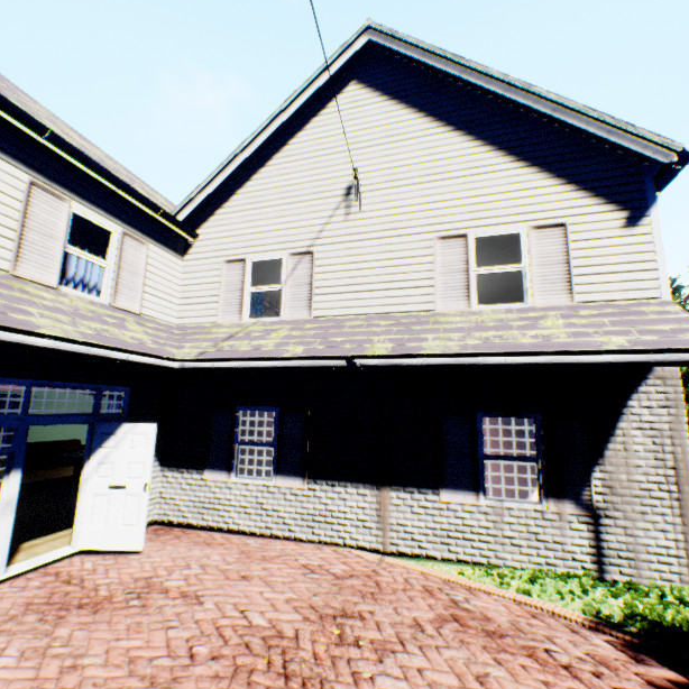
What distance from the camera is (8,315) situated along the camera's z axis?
4.54m

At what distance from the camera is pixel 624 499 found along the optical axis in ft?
19.0

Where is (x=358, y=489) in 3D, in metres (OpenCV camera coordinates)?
(0.26, 2.81, 6.96)

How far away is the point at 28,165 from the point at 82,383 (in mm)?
3710

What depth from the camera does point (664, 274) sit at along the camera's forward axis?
6171 millimetres

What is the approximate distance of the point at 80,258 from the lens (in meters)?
7.00

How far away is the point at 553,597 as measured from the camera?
16.9ft

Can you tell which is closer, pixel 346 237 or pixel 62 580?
pixel 62 580

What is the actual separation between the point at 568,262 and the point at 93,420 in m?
9.27

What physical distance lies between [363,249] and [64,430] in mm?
16250

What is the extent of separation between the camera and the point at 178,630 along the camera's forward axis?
417cm

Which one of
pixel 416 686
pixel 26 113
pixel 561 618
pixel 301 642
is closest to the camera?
pixel 416 686

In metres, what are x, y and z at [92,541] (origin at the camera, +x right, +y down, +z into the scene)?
(-4.49, 3.50, 6.33)

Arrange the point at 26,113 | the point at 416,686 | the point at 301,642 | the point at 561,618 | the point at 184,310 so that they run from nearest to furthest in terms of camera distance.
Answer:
the point at 416,686 → the point at 301,642 → the point at 561,618 → the point at 26,113 → the point at 184,310

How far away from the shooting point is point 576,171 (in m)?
6.87

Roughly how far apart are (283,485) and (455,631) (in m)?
4.11

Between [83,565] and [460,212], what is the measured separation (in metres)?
9.38

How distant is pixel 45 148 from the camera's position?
235 inches

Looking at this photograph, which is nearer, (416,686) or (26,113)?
(416,686)

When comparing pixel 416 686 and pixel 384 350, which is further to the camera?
pixel 384 350

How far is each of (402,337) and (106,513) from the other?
6.22m

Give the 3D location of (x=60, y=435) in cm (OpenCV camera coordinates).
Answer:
(-1252, 401, 1562)

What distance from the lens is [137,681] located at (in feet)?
11.0
